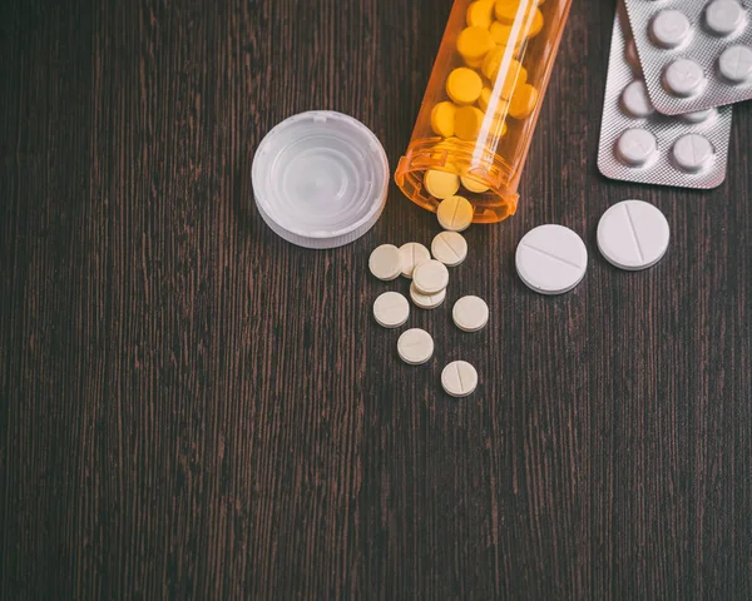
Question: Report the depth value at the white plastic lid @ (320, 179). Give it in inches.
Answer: Its depth is about 14.4 inches.

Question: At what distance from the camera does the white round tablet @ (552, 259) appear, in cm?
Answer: Depth: 35.2 centimeters.

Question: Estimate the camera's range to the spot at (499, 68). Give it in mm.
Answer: Somewhere near 349 millimeters.

